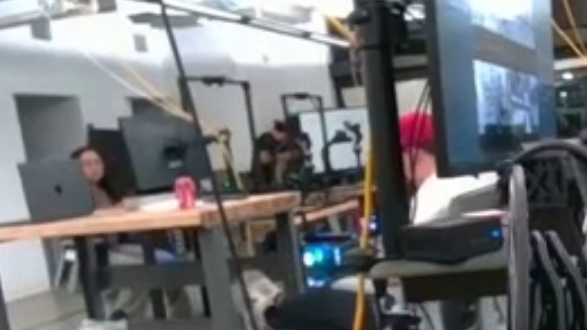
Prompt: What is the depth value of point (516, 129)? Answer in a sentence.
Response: The z-distance from the camera to point (516, 129) is 124 centimetres.

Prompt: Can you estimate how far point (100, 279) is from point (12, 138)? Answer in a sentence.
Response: Point (12, 138) and point (100, 279) are 281 centimetres apart.

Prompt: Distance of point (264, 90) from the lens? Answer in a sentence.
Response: Along the camera's viewing axis, point (264, 90) is 582 centimetres out.

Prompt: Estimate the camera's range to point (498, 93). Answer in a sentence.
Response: Point (498, 93) is at a depth of 116 centimetres.

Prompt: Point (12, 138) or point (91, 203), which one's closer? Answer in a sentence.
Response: Out of point (91, 203) and point (12, 138), closest to the camera is point (91, 203).

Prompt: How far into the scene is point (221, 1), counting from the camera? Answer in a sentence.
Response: Along the camera's viewing axis, point (221, 1) is 566 centimetres out.

